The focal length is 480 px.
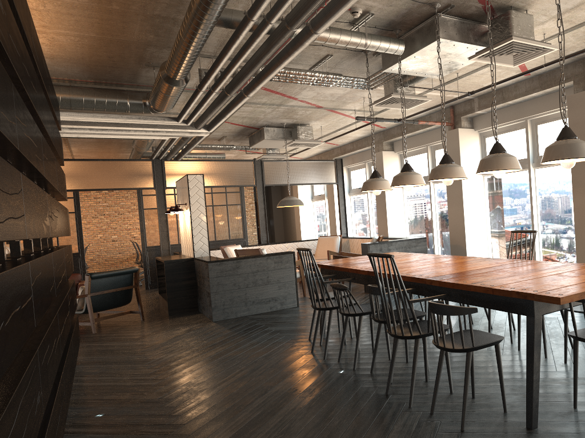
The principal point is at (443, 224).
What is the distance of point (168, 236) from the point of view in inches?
384

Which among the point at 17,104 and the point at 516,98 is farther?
the point at 516,98

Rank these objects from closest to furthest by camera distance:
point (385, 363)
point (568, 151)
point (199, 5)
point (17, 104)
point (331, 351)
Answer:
point (17, 104) < point (568, 151) < point (199, 5) < point (385, 363) < point (331, 351)

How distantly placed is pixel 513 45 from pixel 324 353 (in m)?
3.27

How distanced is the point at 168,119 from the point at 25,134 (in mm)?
4440

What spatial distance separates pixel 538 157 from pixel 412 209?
3827 millimetres

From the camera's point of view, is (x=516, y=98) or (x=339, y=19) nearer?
(x=339, y=19)

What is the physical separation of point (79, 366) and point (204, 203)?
3223 millimetres

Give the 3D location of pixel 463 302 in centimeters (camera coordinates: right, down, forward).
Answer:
(14, 54, 327)

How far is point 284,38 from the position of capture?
366 centimetres

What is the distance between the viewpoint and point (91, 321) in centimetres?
621

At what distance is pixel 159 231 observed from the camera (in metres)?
9.64

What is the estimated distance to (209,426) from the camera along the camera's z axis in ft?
10.1

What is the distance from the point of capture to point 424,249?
843 centimetres

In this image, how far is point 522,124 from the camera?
7662 millimetres

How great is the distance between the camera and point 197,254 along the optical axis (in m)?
7.36

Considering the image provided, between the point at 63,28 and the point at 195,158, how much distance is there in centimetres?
702

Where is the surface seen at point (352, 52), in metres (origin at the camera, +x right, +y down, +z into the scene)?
(-1.01, -1.90, 5.26)

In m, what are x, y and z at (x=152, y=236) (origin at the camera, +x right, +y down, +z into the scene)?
(-6.42, 0.28, 10.50)

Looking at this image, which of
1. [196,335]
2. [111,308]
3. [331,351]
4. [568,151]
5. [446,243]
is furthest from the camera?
[446,243]

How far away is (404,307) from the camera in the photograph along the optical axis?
315cm

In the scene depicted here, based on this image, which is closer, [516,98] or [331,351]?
[331,351]

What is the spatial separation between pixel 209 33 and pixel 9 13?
169 cm
